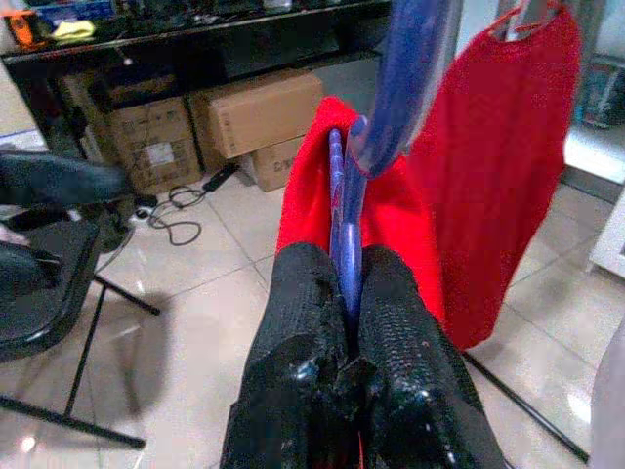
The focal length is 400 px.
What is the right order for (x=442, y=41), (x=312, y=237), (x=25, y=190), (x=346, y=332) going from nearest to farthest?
(x=442, y=41)
(x=346, y=332)
(x=312, y=237)
(x=25, y=190)

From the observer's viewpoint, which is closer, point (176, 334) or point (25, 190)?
point (25, 190)

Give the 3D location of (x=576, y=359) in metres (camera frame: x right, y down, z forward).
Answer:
(0.659, 0.325, 0.982)

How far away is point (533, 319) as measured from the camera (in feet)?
3.541

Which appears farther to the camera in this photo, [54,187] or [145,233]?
[145,233]

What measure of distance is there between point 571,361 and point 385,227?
1.098 m

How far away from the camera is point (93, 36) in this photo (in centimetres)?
120.7

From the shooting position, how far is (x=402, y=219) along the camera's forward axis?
13.7 cm

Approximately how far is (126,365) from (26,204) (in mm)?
996

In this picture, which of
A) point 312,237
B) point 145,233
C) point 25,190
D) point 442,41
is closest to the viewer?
point 442,41

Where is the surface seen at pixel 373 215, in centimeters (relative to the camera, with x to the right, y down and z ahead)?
(2.1, -0.5, 13.7)

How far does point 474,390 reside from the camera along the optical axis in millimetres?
63

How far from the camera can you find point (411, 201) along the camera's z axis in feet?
0.451

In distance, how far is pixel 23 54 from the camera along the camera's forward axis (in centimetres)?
107.8

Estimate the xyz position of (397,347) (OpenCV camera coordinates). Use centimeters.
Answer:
(1.3, 1.8, 6.1)

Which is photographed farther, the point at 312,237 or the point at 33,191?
the point at 33,191

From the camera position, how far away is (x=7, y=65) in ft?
3.498

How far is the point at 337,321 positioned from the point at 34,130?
1.533 meters

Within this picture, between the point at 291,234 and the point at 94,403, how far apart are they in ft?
3.560

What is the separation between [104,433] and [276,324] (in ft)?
3.379

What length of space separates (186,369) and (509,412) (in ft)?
2.582

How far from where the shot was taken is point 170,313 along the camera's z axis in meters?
1.170

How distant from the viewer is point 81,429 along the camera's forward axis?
2.817 feet
